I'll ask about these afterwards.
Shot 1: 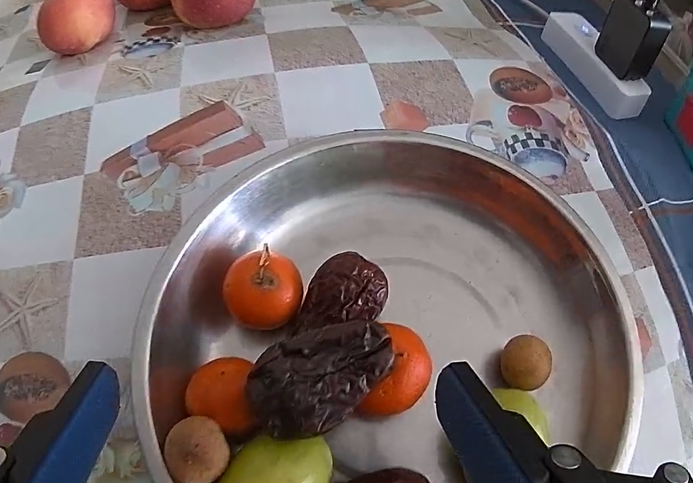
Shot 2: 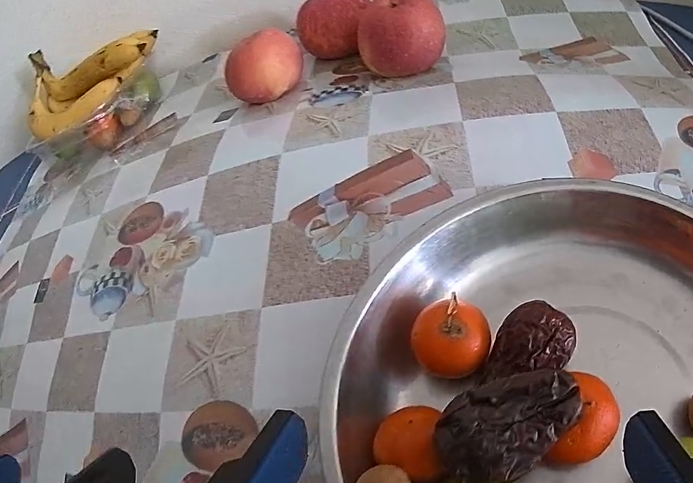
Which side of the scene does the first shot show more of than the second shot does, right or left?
Right

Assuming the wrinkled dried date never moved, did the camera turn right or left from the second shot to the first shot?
Right

